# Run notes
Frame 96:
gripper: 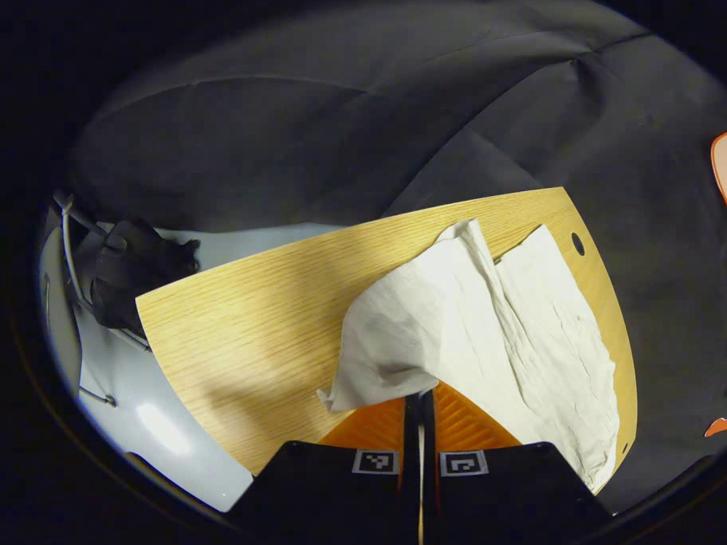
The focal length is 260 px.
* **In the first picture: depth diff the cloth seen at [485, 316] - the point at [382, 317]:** 3.8 centimeters.
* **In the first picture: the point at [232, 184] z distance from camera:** 50.5 centimeters.
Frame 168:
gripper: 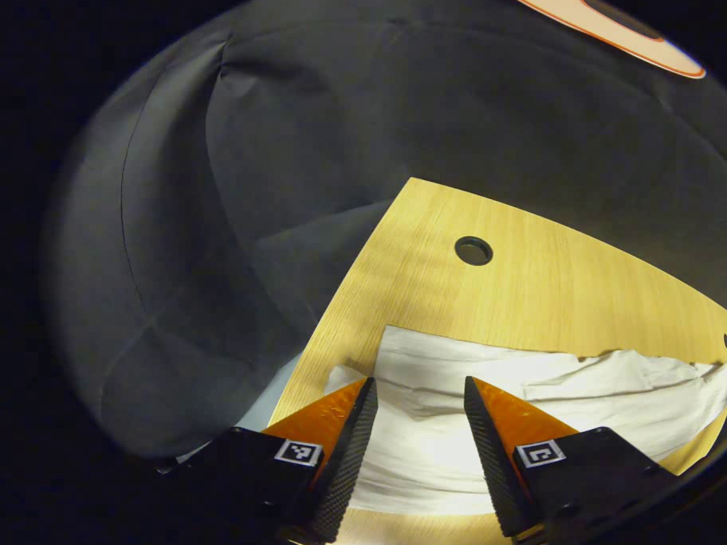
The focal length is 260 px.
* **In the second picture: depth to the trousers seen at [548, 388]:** 19.1 centimeters.
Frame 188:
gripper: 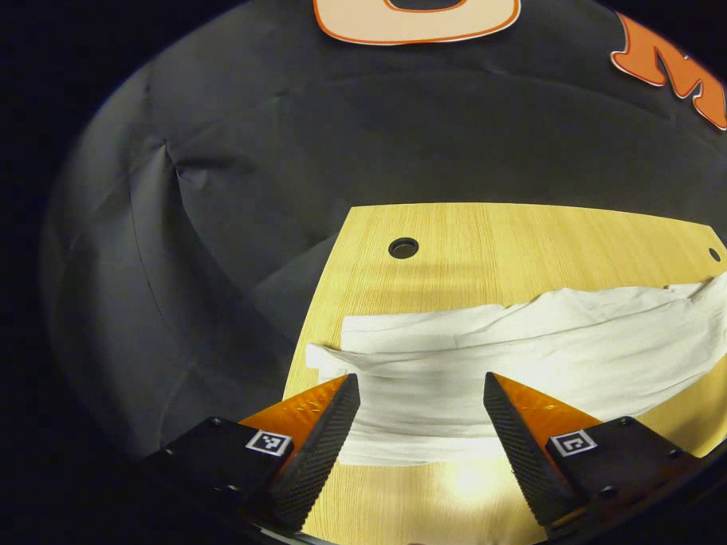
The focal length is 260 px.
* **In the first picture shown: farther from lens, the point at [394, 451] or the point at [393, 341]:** The point at [393, 341].
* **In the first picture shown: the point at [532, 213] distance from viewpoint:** 33.3 centimeters.
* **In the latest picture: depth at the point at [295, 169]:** 44.7 centimeters.
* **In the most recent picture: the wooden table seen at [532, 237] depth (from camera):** 40.2 centimeters.
